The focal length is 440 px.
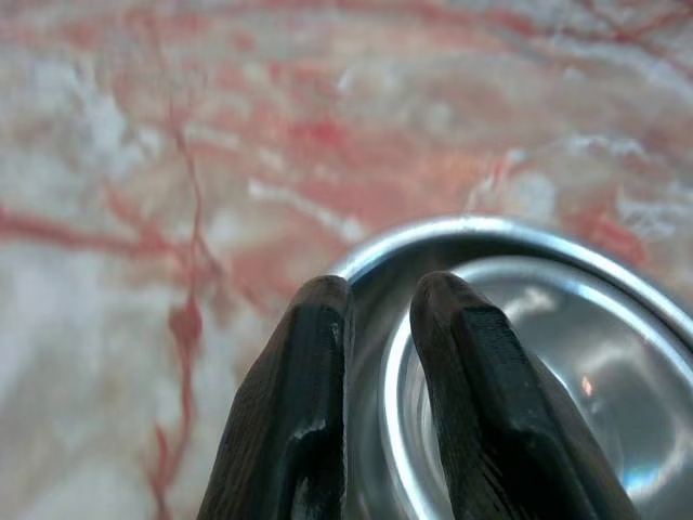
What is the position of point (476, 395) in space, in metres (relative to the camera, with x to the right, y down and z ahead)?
(0.018, 0.019, 0.062)

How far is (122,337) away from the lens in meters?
0.186

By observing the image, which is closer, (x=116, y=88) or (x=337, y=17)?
(x=116, y=88)

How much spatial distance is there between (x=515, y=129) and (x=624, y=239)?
10.9 centimetres

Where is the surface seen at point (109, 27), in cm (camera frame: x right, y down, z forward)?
(-18.3, -17.8, 34.0)

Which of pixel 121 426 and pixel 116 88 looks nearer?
pixel 121 426

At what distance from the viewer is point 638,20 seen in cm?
48.2

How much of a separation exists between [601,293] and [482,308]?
118 millimetres

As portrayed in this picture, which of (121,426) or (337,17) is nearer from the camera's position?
(121,426)

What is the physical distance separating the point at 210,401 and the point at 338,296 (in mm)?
117

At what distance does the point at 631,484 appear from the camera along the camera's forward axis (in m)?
0.145

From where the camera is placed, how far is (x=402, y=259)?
0.585ft

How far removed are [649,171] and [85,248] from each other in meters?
0.352

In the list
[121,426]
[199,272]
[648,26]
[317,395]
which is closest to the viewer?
[317,395]

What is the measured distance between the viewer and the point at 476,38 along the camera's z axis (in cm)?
40.4

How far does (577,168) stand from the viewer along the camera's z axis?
298 mm

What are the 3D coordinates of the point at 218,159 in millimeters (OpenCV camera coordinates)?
(-77, -59, 261)

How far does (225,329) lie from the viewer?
0.194m

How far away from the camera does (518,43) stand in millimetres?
407

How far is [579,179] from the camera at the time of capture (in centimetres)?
29.1

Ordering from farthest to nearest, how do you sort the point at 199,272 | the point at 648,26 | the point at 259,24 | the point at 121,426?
the point at 648,26, the point at 259,24, the point at 199,272, the point at 121,426

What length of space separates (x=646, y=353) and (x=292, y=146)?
0.694 ft

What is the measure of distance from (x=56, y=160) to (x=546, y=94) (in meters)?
0.347
